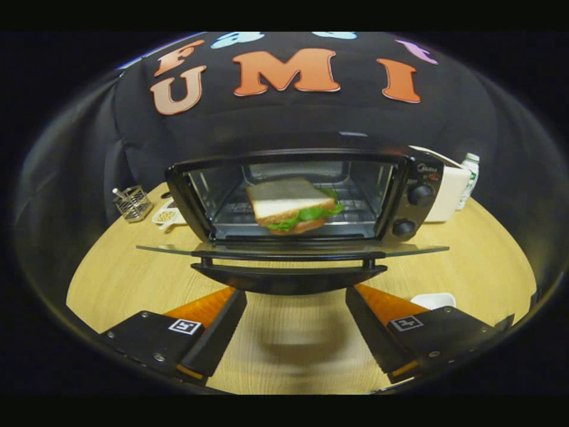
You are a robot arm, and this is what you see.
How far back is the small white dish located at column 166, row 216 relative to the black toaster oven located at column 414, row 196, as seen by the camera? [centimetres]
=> 25.3 centimetres.
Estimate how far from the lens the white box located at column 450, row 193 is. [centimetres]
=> 27.0 centimetres.
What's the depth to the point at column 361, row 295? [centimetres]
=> 11.6 centimetres.
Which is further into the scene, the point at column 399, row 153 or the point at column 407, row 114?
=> The point at column 407, row 114.
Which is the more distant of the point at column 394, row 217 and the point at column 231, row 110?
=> The point at column 231, row 110.
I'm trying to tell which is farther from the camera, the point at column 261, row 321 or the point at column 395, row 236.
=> The point at column 395, row 236.
